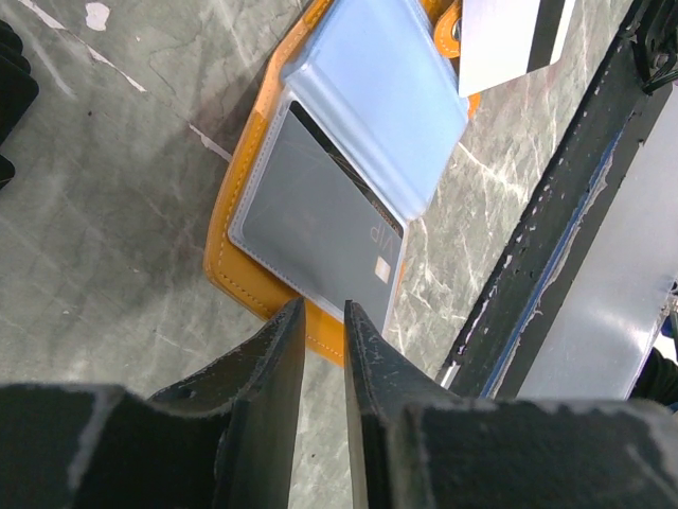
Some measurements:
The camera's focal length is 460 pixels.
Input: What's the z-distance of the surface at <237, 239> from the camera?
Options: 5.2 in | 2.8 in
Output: 5.2 in
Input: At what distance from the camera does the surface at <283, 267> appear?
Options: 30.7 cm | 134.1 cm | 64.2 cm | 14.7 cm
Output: 14.7 cm
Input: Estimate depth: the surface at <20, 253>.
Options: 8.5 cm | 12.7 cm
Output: 12.7 cm
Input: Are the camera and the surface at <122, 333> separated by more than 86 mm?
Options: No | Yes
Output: Yes
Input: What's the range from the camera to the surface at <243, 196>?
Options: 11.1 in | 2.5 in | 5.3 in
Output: 5.3 in
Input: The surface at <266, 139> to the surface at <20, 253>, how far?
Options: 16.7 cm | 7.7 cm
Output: 7.7 cm
